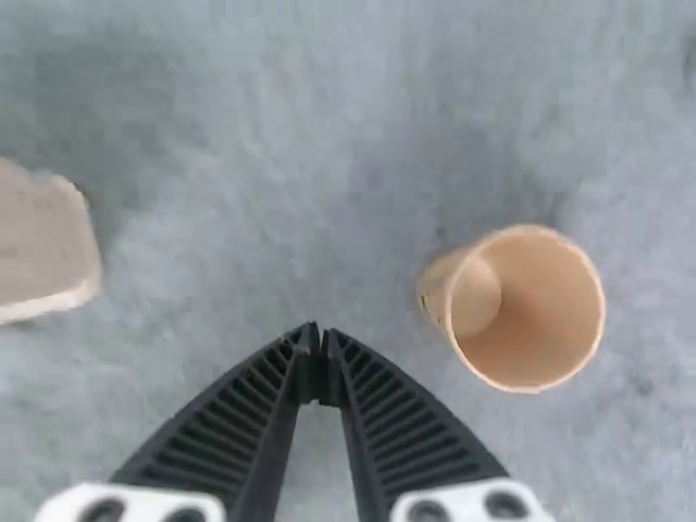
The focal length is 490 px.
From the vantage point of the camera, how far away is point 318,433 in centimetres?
28.9

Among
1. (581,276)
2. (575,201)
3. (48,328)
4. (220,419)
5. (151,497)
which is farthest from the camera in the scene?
(575,201)

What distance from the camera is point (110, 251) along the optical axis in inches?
10.71

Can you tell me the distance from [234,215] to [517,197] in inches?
6.64

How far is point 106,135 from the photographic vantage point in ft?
0.893

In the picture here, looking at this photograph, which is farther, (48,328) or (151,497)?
(48,328)

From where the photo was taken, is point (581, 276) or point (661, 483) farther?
point (661, 483)

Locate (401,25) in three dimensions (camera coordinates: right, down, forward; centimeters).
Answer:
(3.4, -13.5, 29.1)

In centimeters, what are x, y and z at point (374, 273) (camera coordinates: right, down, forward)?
(1.8, 1.1, 28.8)

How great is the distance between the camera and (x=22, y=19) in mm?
268

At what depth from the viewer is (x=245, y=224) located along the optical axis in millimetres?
279

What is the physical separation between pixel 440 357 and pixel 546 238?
101mm

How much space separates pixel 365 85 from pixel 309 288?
0.402 feet

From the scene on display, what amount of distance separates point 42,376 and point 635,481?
1.186ft

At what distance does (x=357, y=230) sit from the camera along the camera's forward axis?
0.940ft

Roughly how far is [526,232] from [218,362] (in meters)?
0.178

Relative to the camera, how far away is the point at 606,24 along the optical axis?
305mm

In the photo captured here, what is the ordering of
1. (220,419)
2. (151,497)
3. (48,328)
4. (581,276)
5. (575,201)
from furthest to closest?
1. (575,201)
2. (48,328)
3. (581,276)
4. (220,419)
5. (151,497)

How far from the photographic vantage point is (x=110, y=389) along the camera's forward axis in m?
0.273

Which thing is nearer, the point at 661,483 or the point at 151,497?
the point at 151,497

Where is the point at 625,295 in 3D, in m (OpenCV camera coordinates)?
(0.176, 0.025, 0.310)

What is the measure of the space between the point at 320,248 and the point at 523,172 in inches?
5.20

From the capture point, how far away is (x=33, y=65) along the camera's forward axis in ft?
0.882
